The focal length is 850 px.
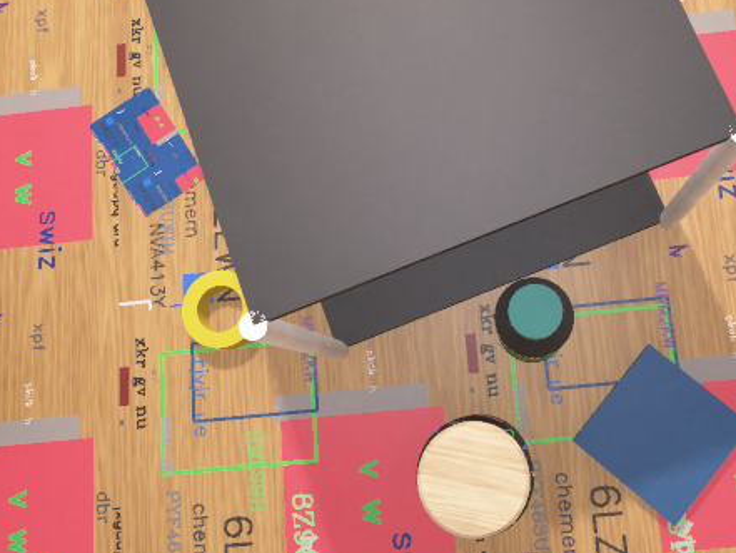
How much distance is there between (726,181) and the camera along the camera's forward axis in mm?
560

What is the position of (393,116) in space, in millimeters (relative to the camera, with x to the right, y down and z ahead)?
(12, -77, 401)

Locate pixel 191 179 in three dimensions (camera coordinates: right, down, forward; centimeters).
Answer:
(-12.8, -7.1, 62.5)

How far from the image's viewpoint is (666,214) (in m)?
0.536

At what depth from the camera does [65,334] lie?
624 millimetres

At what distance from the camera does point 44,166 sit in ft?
2.123

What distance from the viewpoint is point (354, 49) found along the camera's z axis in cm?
40.9

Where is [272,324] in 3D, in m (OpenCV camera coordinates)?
(-0.044, 0.022, 0.406)

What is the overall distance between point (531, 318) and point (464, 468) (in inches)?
3.50

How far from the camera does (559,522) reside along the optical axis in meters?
0.549

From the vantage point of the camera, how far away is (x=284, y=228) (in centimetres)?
40.2

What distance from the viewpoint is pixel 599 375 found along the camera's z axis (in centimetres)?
55.7

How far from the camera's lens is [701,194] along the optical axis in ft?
1.523
